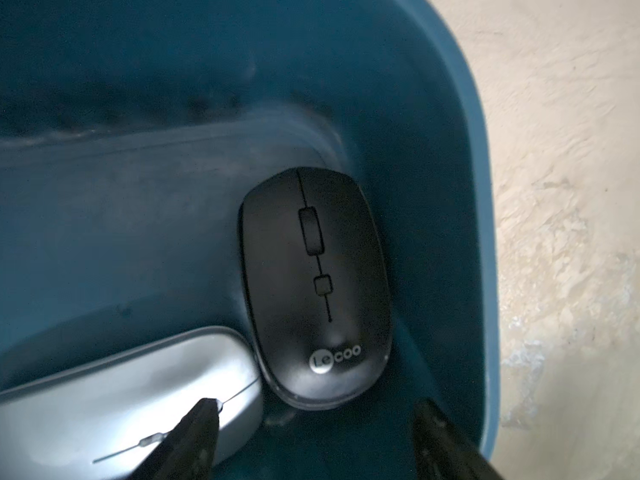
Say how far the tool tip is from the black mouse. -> 0.035 metres.
